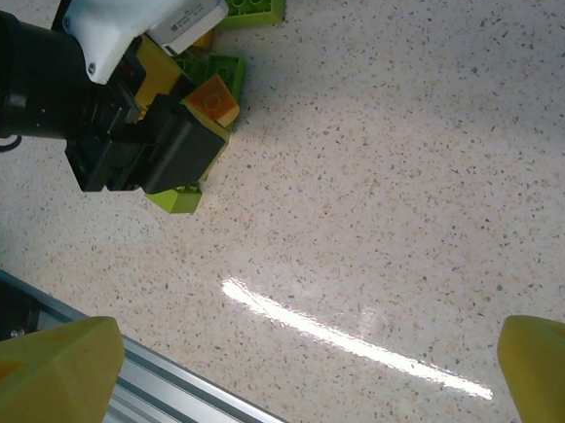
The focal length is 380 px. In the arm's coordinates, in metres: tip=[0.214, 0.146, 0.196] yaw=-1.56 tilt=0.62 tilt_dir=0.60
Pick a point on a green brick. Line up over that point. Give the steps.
Green brick: pixel (248, 0)
Going straight down, the gripper lands at: (406, 253)
Error right in the image ≈ -0.114 m
Error up in the image ≈ 0.195 m
Image right, in the arm's axes = (cos(yaw), sin(yaw)) = (cos(-1.56), sin(-1.56)) = (0.011, -1.000)
Image up, in the arm's axes = (-sin(yaw), cos(yaw)) = (1.000, 0.011)
Move = error right * image right + error up * image up = -0.114 * (0.011, -1.000) + 0.195 * (1.000, 0.011) = (0.194, 0.116) m
Target = tip + move = (0.214, 0.146) + (0.194, 0.116) = (0.408, 0.262) m
Length of the move = sqrt(0.194^2 + 0.116^2) = 0.226 m
Lined up before the move (within 0.02 m)? 0.226 >= 0.02, so no
